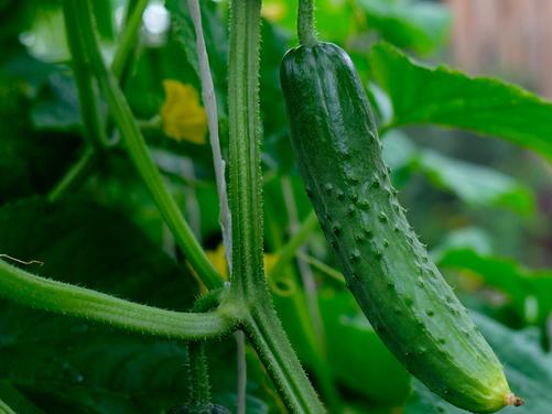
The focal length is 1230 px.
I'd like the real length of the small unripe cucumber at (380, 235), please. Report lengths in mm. About 114 millimetres
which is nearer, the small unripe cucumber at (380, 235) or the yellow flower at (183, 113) The small unripe cucumber
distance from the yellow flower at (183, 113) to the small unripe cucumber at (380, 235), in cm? About 15.5 centimetres
